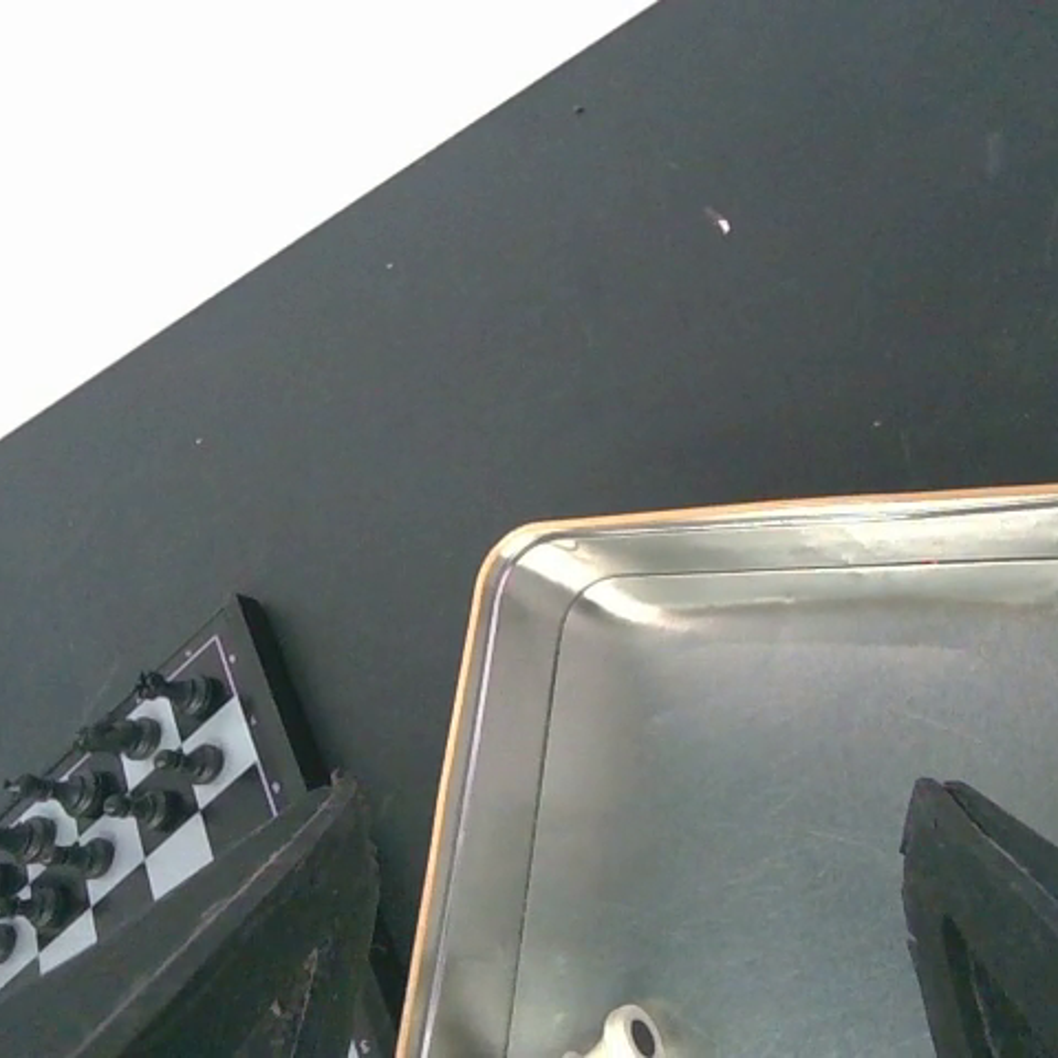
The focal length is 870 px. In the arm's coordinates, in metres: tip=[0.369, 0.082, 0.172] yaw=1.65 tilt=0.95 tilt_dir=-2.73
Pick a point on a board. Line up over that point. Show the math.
Board: pixel (272, 765)
Spot straight below the gripper: (890, 879)
Offset right in the image ≈ -0.217 m
Offset up in the image ≈ 0.042 m
Image right, in the arm's axes = (cos(yaw), sin(yaw)) = (cos(1.65), sin(1.65)) = (-0.079, 0.997)
Image up, in the arm's axes = (-sin(yaw), cos(yaw)) = (-0.997, -0.079)
Move = offset right · image right + offset up · image up = -0.217 · (-0.079, 0.997) + 0.042 · (-0.997, -0.079) = (-0.025, -0.220) m
Target = tip + move = (0.369, 0.082) + (-0.025, -0.220) = (0.344, -0.138) m
Distance to move = √((-0.025)² + (-0.220)²) = 0.221 m
Lined up to begin with (within 0.02 m)? 0.221 ≥ 0.02, so no
